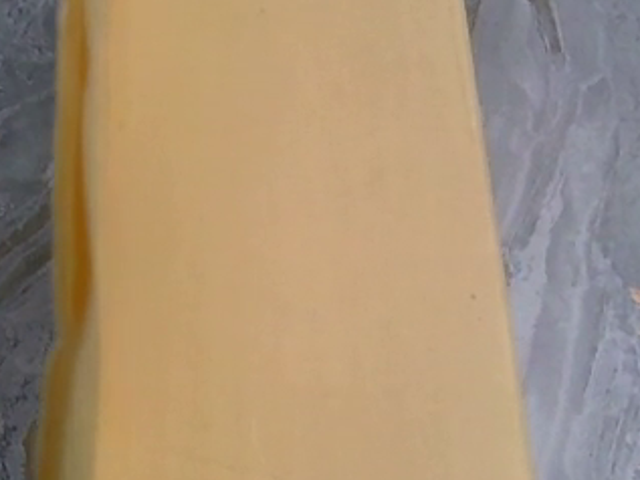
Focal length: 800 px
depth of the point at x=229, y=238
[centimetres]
roughly 7.0 centimetres
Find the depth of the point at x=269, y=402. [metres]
roughly 0.065 metres
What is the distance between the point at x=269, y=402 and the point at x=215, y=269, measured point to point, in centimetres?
roughly 1.3 centimetres
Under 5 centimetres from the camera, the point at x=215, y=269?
nope
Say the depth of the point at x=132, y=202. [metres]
roughly 0.070 metres
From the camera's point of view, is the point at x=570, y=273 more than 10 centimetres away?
yep
